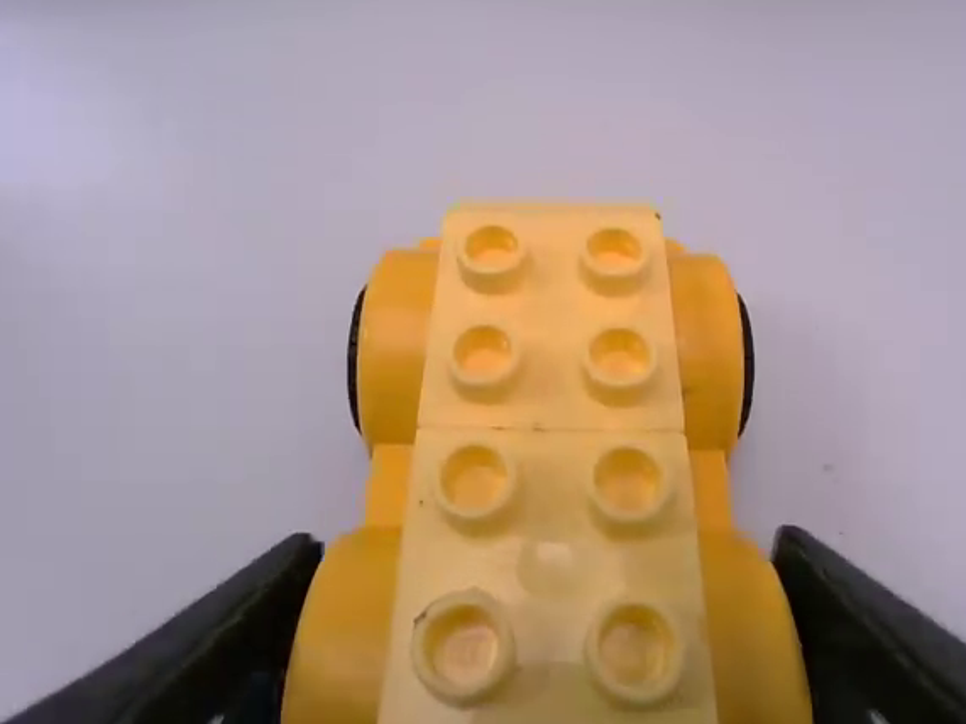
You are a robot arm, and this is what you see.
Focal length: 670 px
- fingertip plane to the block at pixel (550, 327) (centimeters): 0.6
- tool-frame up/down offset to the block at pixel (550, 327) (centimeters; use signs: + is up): 3.6
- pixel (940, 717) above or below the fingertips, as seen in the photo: below
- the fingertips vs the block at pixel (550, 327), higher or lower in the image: lower
